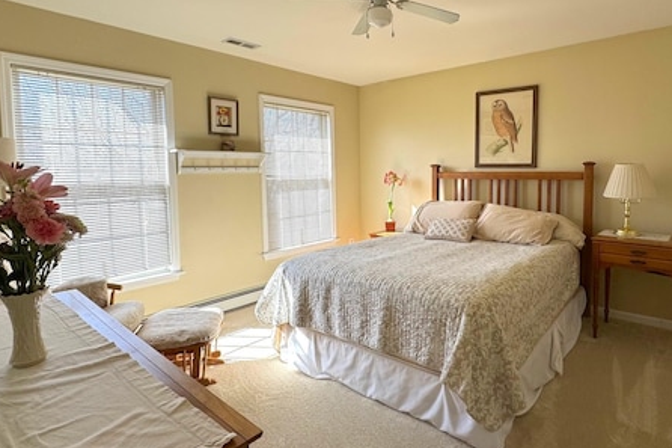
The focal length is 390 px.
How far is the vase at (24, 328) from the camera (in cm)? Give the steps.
Endpoints: (23, 293), (32, 366)
True span ≈ 20.2 cm
Apparent span = √((32 - 23)² + (366 - 293)²) = 74 px
Distance from the camera = focal length × true span / apparent span = 390 × 20.2 / 74 = 106.5 cm
